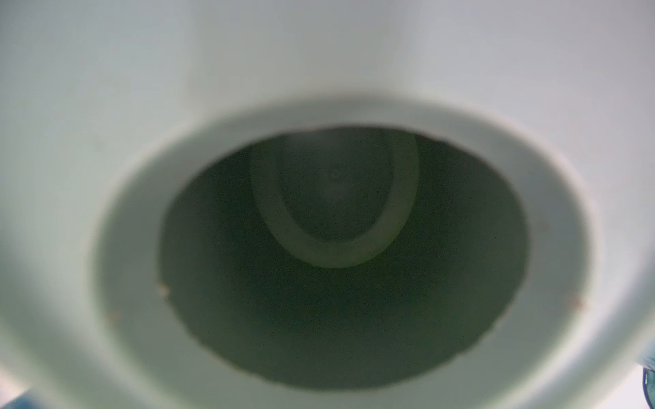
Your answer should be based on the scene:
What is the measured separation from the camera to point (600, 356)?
40mm

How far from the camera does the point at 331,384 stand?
0.177 ft

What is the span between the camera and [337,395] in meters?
0.05

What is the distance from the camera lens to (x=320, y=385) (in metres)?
0.05
